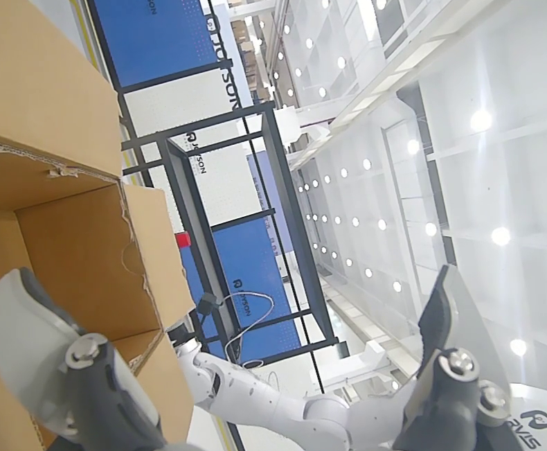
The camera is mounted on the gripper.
Distance of point 16,142 from the lens, in cm? Return JSON. Answer: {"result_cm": 25.1}
How far does the camera sit from point 541,323, in cm? Return JSON. Answer: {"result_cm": 385.1}
Is point 495,287 or point 79,266 the nearer one? Return JSON. Answer: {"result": "point 79,266"}
What distance separates point 120,256 from the camera, in cm? Return JSON. Answer: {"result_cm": 47.9}
Report the point-to-point distance between point 219,80 and point 495,287. Report lengths in cm. Return JSON. Answer: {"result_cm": 432.5}
Give the depth of point 424,431 relative to the camera. Report lengths in cm. Return JSON. Answer: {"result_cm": 6.5}
Find out if point 219,80 is farther than 100 cm from the camera
Return JSON. Answer: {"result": true}
